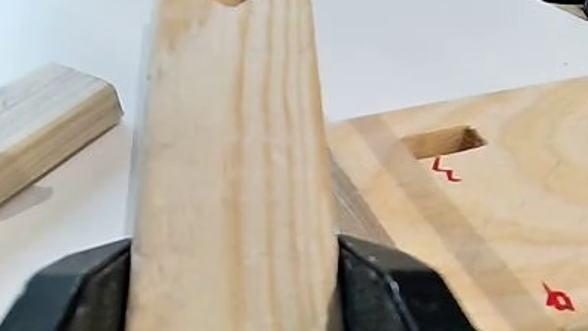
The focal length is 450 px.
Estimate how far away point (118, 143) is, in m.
0.198
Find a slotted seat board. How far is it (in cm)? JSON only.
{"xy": [503, 210], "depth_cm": 16.6}
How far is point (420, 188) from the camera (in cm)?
16.9
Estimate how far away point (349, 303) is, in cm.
8.4
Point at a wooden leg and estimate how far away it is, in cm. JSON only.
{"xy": [228, 88], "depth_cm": 10.8}
